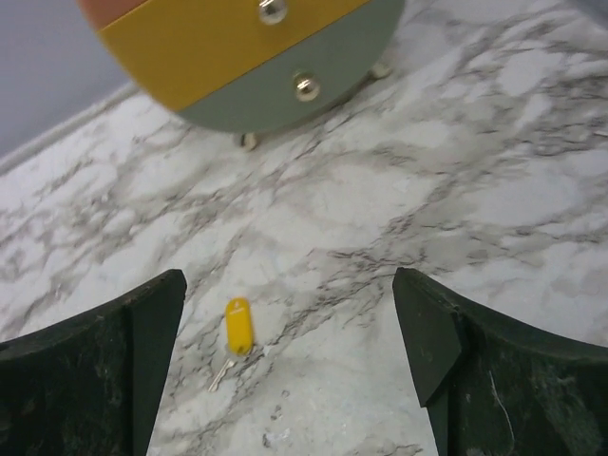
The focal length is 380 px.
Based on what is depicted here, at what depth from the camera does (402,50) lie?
38.0cm

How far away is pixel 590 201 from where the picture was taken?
0.27 m

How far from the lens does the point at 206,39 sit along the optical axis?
0.26m

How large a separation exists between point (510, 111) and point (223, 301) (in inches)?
11.73

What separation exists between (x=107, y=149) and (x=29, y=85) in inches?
5.60

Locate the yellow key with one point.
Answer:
(238, 325)

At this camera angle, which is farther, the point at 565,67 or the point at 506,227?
the point at 565,67

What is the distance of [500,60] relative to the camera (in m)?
0.34

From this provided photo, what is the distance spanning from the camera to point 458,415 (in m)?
0.09

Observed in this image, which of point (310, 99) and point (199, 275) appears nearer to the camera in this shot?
point (310, 99)

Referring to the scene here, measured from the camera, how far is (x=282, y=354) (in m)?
0.30

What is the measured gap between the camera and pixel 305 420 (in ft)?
0.90

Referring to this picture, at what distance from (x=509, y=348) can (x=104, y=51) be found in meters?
0.57

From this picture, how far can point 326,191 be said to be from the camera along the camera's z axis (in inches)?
13.54

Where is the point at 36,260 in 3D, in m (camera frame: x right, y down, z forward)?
(-0.318, 0.037, 0.436)

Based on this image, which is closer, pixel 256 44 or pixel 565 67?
pixel 256 44

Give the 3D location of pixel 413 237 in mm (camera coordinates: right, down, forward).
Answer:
(87, 7, 300)

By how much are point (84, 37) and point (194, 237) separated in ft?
1.02
